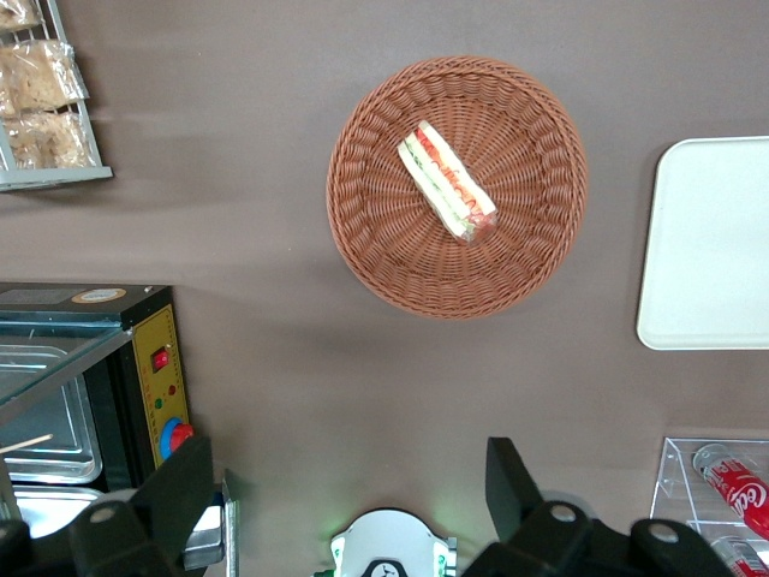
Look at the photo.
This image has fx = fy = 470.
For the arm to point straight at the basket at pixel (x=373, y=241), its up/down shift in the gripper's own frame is 4.8 cm up.
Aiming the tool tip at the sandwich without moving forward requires 7.7 cm right and 11.5 cm up.
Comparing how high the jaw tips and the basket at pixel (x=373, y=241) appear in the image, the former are lower.
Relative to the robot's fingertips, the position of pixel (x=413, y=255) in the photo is higher.
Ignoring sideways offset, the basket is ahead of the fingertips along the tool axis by 43.7 cm.
